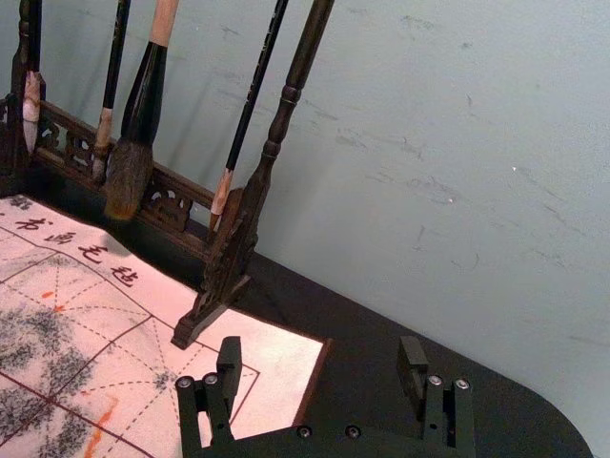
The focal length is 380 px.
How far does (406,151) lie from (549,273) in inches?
7.26

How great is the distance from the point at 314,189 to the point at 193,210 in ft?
0.469

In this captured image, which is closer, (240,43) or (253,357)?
(253,357)

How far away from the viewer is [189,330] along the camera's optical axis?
287 mm

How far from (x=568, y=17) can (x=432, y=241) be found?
21.7 cm

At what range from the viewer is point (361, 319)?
406mm

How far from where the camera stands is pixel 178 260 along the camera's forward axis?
379mm

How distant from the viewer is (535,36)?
306 millimetres

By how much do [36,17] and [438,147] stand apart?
0.359m

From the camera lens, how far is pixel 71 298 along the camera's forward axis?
283 mm

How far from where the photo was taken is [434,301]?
40.8 centimetres

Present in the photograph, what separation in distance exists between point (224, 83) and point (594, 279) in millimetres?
417

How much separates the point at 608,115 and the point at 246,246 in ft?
1.048

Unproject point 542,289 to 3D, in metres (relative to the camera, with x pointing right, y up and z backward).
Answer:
(0.240, -0.060, -0.371)

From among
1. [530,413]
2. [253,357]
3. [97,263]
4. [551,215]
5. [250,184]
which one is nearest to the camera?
[250,184]

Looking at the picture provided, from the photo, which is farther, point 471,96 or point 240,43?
point 240,43

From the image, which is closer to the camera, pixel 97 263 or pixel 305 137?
pixel 97 263

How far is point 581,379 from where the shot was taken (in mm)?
390

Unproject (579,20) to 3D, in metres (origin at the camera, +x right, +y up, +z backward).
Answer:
(0.218, 0.165, -0.295)

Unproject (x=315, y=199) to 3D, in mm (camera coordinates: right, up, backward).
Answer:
(13, 32, -410)

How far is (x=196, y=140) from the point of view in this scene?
0.428 m

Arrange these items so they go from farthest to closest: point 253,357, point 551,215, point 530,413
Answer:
1. point 530,413
2. point 551,215
3. point 253,357

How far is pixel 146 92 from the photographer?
0.883 feet
